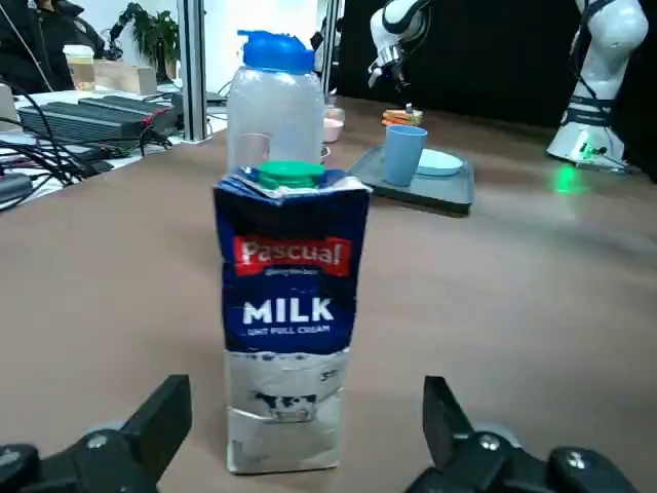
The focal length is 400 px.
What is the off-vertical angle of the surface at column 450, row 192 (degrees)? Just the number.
89
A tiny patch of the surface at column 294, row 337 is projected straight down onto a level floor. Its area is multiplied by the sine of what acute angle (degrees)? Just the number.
10
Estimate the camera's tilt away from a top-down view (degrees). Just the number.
62
